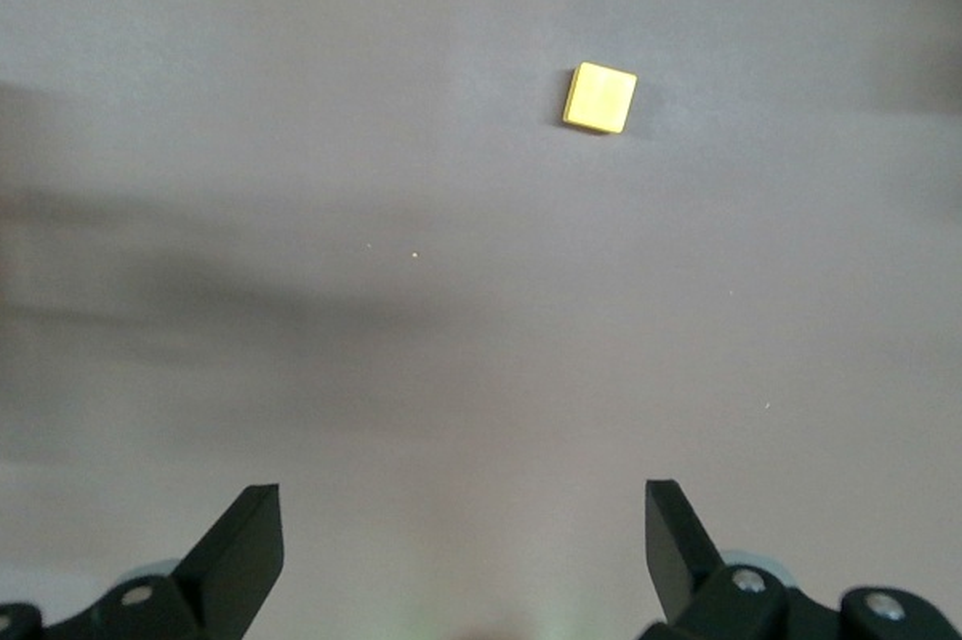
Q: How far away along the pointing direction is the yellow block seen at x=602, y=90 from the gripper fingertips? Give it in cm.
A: It's 38.4 centimeters.
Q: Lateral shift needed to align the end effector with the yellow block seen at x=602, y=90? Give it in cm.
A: Estimate: 9.7 centimeters to the right.
